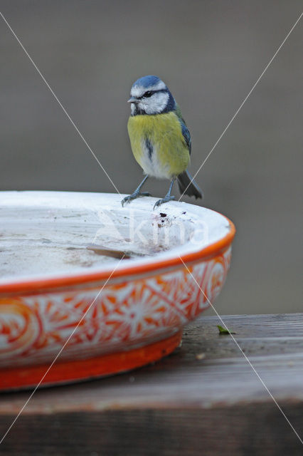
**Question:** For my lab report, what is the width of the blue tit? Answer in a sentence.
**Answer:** I'd estimate 39mm.

